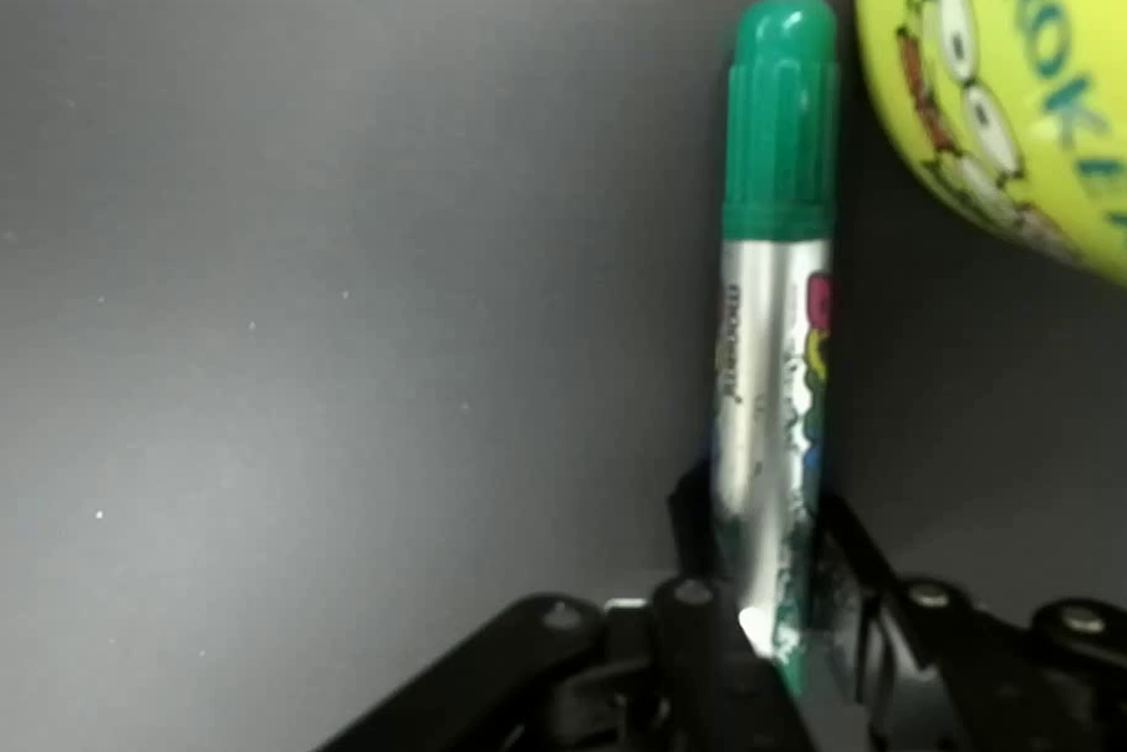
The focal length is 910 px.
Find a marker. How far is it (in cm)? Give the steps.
Pixel: (779, 213)
Edge pixels: (718, 343), (825, 348)
Span in the image = sqrt((825 - 718)**2 + (348 - 343)**2) = 107 px
Actual span ~ 1.7 cm
Depth = focal length * actual span / span in the image = 910 * 1.7 / 107 = 14.5 cm
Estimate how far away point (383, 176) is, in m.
0.154
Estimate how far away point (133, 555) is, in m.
0.183
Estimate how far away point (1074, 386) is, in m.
0.162
